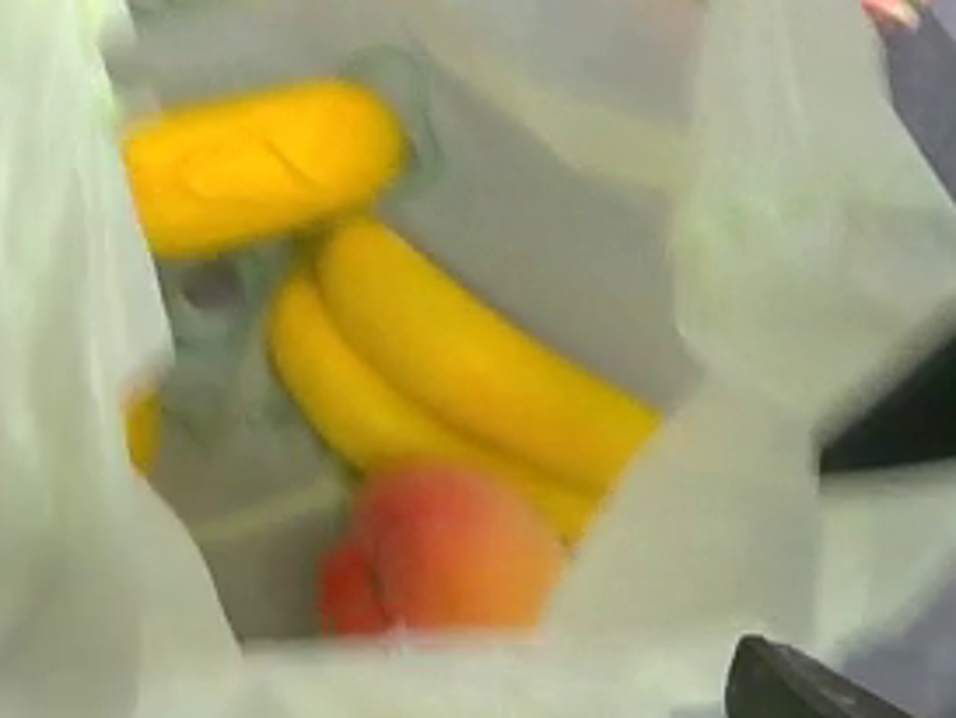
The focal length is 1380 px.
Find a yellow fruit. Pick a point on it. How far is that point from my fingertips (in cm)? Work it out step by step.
Where the fingertips would meet: pixel (333, 681), depth ≈ 14.9 cm
Yellow fruit: pixel (246, 169), depth ≈ 43.4 cm
Forward = object depth − fingertip depth = 43.4 − 14.9 = 28.5 cm
Right of the fingertips ≈ -3.1 cm
Down from the fingertips ≈ -12.6 cm
Total distance = √(forward² + right² + down²) = √(28.5² + (-3.1)² + (-12.6)²) = 31.3 cm
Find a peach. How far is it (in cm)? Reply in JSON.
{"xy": [449, 548], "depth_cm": 40.1}
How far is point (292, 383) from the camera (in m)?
0.462
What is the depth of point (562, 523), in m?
0.438
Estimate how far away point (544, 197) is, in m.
0.425
